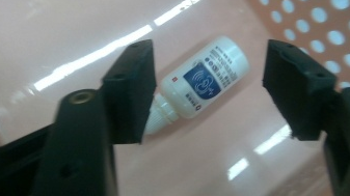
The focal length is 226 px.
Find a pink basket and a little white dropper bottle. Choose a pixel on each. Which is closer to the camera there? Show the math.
Pink basket: at (311, 4), depth ≈ 12.1 cm
Little white dropper bottle: at (199, 84), depth ≈ 14.3 cm
Compare the depths: 12.1 < 14.3
Closer to the camera: pink basket
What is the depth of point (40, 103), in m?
0.149
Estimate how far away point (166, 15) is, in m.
0.166
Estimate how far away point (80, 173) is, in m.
0.048
